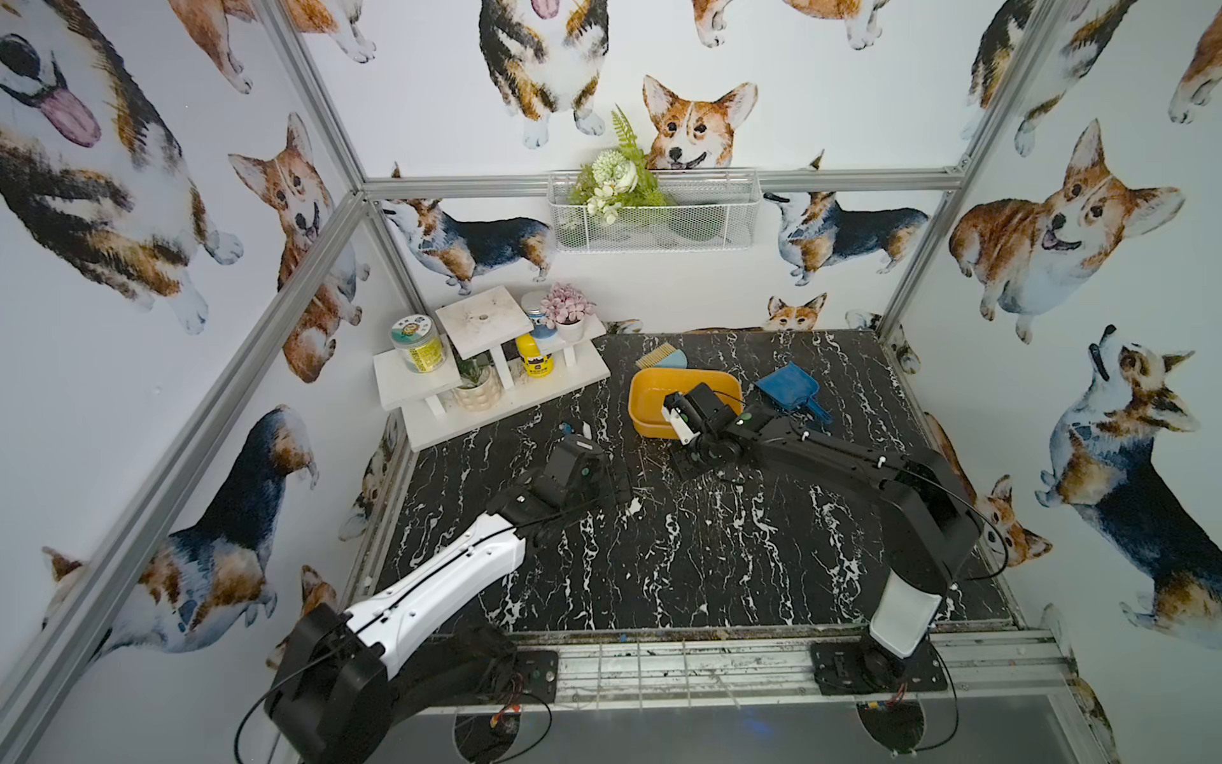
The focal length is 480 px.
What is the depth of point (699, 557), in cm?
87.6
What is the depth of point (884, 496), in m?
0.483
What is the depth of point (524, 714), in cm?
72.2
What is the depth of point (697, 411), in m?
0.714
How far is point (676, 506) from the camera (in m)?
0.943
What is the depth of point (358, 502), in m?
0.937
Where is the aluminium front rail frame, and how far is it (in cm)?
(595, 666), 76.4 cm
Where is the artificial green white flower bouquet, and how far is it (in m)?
(621, 177), 0.785 m
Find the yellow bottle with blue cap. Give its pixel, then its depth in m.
(537, 365), 1.093 m
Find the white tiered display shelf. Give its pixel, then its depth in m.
(504, 368), 1.062 m
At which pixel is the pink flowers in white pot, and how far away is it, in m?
(564, 309), 0.929 m
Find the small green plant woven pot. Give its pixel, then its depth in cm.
(480, 386), 102.7 cm
